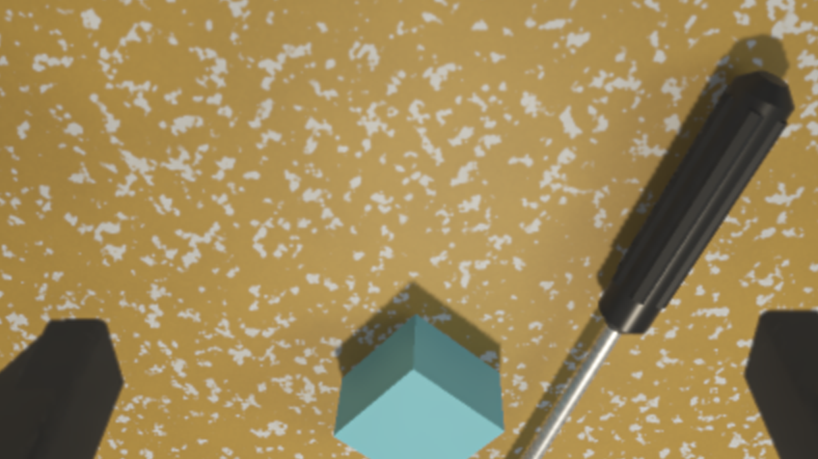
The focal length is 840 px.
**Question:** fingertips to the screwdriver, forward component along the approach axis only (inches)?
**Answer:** Approximately 1.9 inches

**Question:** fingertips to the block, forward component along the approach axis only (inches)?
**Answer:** Approximately 1.6 inches

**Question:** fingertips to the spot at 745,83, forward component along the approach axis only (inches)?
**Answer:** Approximately 2.1 inches

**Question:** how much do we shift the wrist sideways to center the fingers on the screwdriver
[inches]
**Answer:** 1.7 inches right

